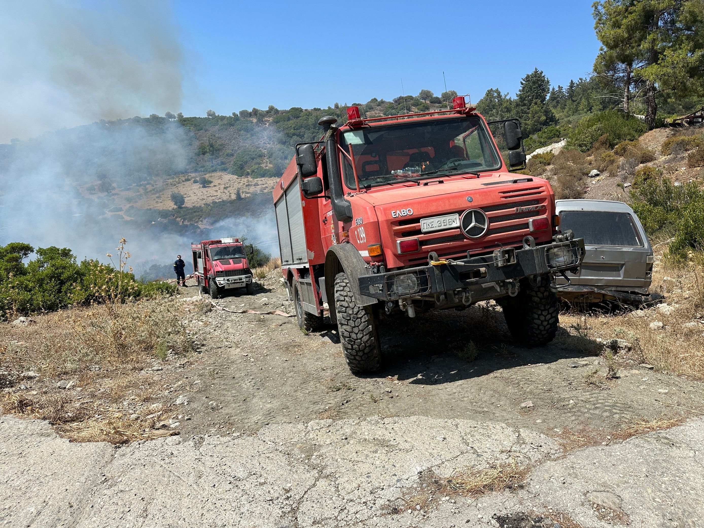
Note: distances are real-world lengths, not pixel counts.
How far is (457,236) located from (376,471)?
2395mm

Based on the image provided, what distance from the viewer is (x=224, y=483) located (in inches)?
137

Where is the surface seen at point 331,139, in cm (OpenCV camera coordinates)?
(-24, -148, 584)

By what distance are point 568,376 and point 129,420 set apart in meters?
4.35

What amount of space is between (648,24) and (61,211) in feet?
202

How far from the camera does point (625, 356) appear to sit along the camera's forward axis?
5.20 meters

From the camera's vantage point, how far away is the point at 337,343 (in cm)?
804

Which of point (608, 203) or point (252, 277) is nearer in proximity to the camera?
point (608, 203)

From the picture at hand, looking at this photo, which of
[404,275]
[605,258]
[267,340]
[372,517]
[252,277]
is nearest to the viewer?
[372,517]

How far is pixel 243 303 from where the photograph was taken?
16562 millimetres

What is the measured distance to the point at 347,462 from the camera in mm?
3578

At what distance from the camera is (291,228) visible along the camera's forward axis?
30.8 ft

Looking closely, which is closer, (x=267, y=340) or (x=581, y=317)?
(x=581, y=317)

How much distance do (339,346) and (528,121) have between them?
5698 cm

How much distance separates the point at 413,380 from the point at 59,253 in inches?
629

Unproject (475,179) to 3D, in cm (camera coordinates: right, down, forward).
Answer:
(136, -93, 541)

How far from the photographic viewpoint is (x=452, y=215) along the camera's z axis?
480 cm

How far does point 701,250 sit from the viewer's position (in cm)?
936

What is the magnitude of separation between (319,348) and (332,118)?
3.76m

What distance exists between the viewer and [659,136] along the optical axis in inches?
969

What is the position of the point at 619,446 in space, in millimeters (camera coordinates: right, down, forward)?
(1776, 1211, 3258)

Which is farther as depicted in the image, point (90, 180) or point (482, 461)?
point (90, 180)

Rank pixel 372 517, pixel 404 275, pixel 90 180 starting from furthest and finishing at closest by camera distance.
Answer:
pixel 90 180 → pixel 404 275 → pixel 372 517
